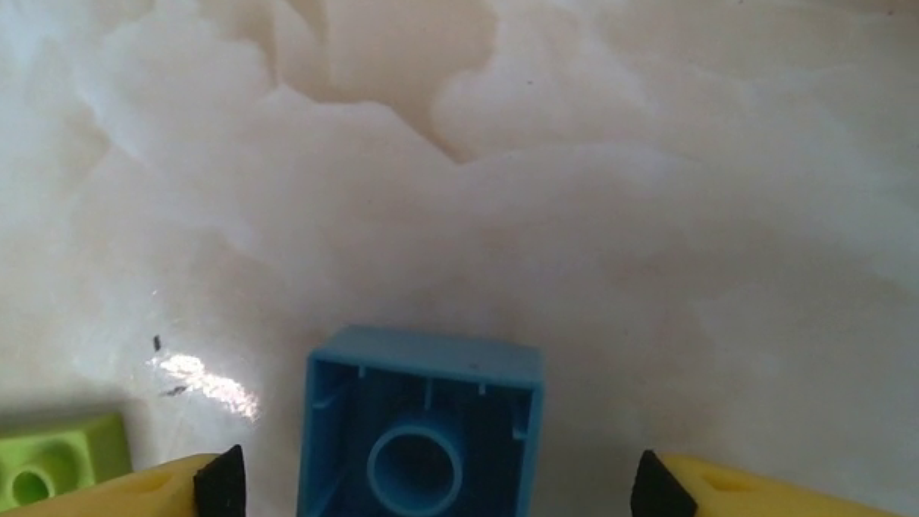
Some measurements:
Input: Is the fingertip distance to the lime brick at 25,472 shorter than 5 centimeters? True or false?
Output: false
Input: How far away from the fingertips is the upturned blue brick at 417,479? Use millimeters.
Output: 8 millimeters
